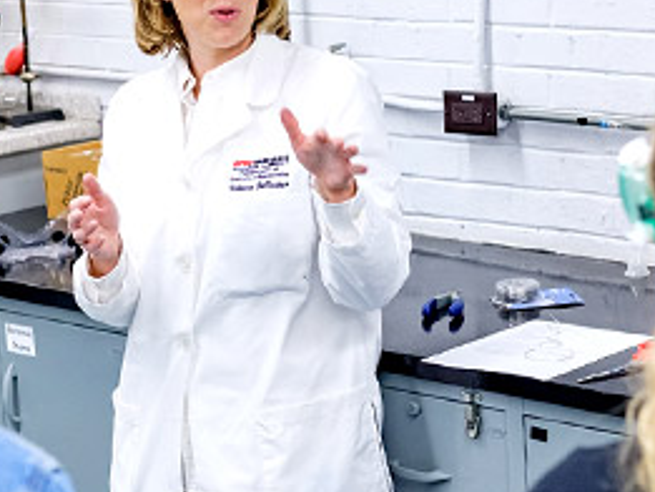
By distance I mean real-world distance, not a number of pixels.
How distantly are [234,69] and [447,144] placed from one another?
3.03 feet

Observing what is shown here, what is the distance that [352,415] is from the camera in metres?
2.77

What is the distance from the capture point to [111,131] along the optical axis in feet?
9.48

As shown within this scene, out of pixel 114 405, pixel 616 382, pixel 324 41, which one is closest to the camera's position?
pixel 616 382

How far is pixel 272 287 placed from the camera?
107 inches

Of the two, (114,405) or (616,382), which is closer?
(616,382)

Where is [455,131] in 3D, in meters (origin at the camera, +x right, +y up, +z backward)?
(0.25, 0.22, -3.58)

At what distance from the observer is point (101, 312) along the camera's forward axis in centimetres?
277

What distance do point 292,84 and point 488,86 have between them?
0.82 meters

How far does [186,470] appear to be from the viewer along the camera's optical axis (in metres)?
2.79

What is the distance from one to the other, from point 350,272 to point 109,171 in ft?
1.56

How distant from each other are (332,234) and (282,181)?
0.58ft

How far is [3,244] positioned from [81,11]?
85 cm

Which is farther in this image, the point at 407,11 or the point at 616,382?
the point at 407,11

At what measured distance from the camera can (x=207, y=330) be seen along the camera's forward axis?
2749 millimetres

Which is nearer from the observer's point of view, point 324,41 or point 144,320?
point 144,320

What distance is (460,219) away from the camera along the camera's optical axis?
3652 millimetres

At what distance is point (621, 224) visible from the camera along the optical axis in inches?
134

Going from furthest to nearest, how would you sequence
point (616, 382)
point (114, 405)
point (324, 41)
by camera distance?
point (324, 41)
point (114, 405)
point (616, 382)

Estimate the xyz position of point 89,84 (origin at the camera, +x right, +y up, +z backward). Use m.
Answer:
(-0.55, 0.37, -4.29)

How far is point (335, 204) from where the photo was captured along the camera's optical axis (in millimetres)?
2558

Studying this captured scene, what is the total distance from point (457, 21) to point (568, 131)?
12.4 inches

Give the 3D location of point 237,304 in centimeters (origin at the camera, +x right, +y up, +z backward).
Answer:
(-13, -9, -273)
